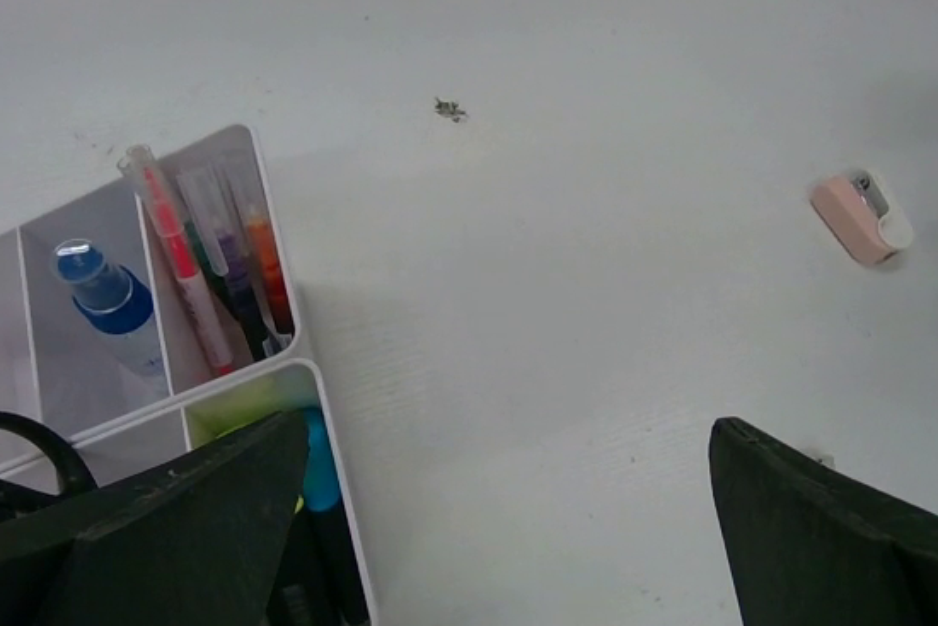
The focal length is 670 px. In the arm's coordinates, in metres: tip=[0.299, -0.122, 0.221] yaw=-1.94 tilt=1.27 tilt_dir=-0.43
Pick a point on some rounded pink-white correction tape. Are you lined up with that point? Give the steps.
Rounded pink-white correction tape: pixel (863, 217)
Spot straight below the gripper: (440, 535)
Offset right in the image ≈ 0.253 m
Offset up in the image ≈ 0.199 m
Image right, in the arm's axes = (cos(yaw), sin(yaw)) = (cos(-1.94), sin(-1.94)) = (-0.361, -0.933)
Image up, in the arm's axes = (-sin(yaw), cos(yaw)) = (0.933, -0.361)
Move = offset right × image right + offset up × image up = 0.253 × (-0.361, -0.933) + 0.199 × (0.933, -0.361) = (0.094, -0.308) m
Target = tip + move = (0.299, -0.122) + (0.094, -0.308) = (0.393, -0.430) m
Distance to move = √(0.094² + (-0.308)²) = 0.322 m
Lined up (within 0.02 m)? 0.322 ≥ 0.02, so no
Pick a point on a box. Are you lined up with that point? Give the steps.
Box: pixel (307, 369)
Spot straight below the gripper: (440, 535)
Offset right in the image ≈ -0.055 m
Offset up in the image ≈ 0.036 m
Image right, in the arm's axes = (cos(yaw), sin(yaw)) = (cos(-1.94), sin(-1.94)) = (-0.361, -0.933)
Image up, in the arm's axes = (-sin(yaw), cos(yaw)) = (0.933, -0.361)
Move = offset right × image right + offset up × image up = -0.055 × (-0.361, -0.933) + 0.036 × (0.933, -0.361) = (0.053, 0.038) m
Target = tip + move = (0.299, -0.122) + (0.053, 0.038) = (0.352, -0.084) m
Distance to move = √(0.053² + 0.038²) = 0.065 m
Lined up (within 0.02 m)? 0.065 ≥ 0.02, so no
